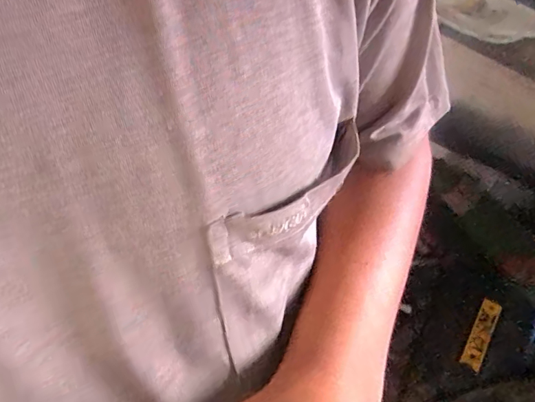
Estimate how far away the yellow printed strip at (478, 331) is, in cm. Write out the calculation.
Edge pixels: (494, 300), (468, 368)
Actual size: about 20.5 cm
Apparent size = sqrt((494 - 468)^2 + (368 - 300)^2) = 73 px
Focal length: about 440 px
Distance from the camera = focal length * actual size / apparent size = 440 * 20.5 / 73 = 123.6 cm
